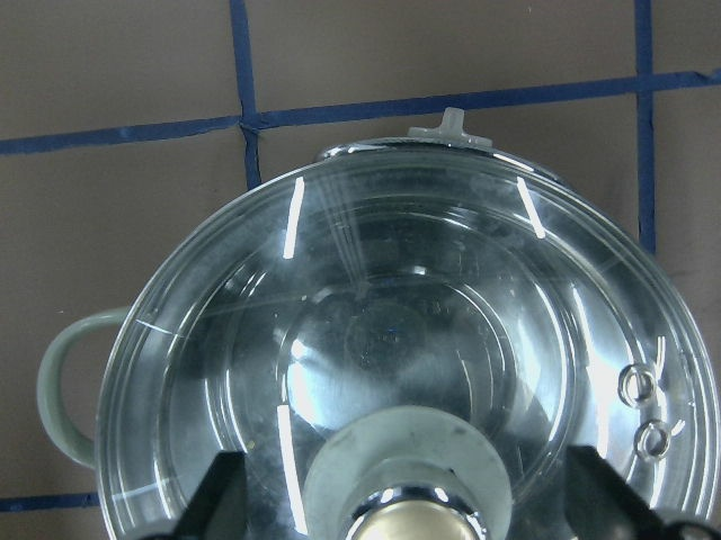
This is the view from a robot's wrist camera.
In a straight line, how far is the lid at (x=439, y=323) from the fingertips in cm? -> 12.2 cm
